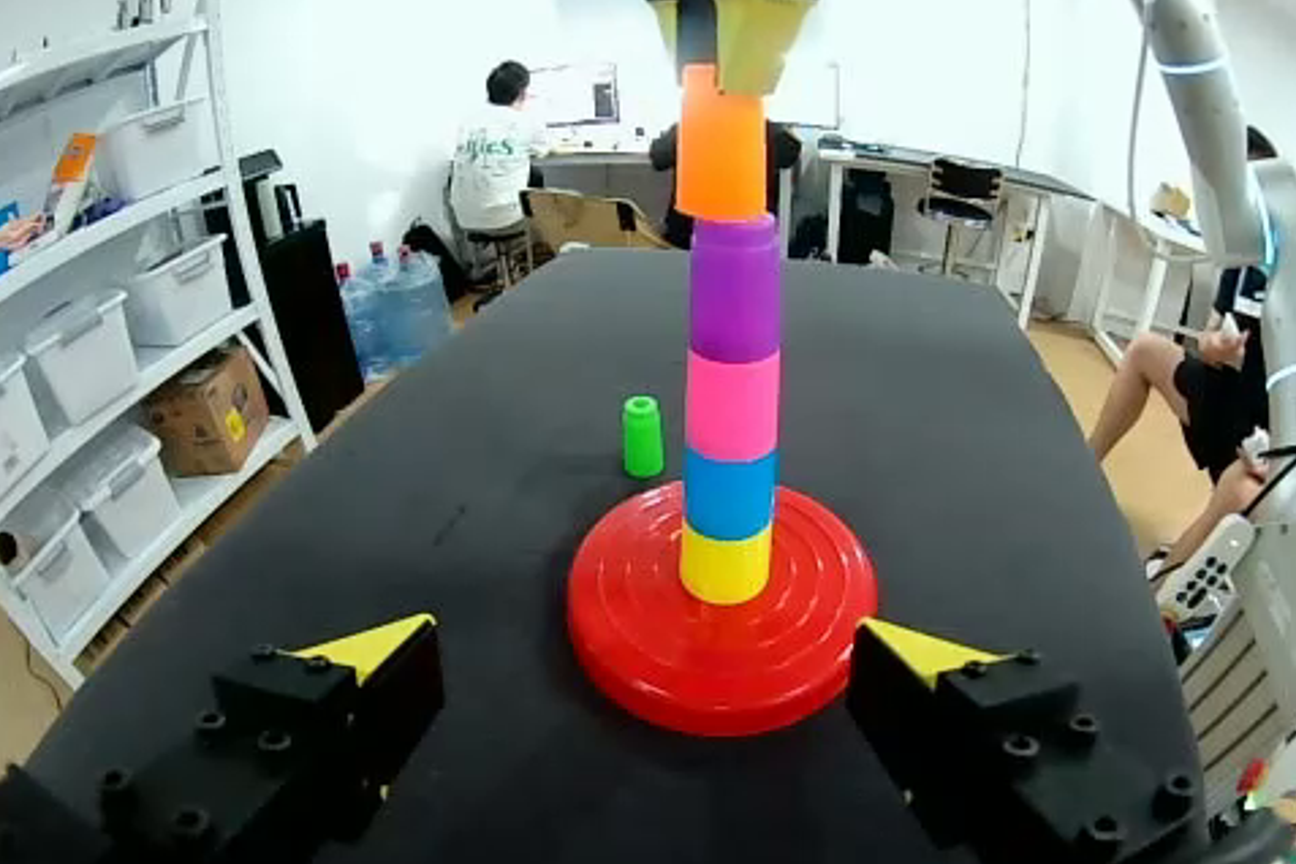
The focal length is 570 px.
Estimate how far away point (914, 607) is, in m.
0.295
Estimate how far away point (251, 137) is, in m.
1.445
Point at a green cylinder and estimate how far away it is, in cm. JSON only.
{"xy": [645, 433], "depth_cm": 39.5}
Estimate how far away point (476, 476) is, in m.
0.415
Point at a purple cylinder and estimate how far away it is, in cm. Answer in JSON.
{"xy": [734, 256], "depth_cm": 19.2}
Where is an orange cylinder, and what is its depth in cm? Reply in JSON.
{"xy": [721, 134], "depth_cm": 17.1}
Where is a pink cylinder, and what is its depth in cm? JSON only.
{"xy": [734, 398], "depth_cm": 22.0}
